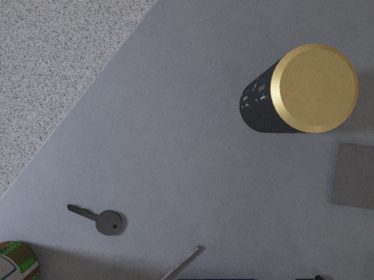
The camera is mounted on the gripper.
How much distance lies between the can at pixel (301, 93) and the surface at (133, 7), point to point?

Approximately 112.7 centimeters

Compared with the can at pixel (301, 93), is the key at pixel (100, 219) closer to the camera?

No

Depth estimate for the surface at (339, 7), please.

Approximately 32.2 centimeters

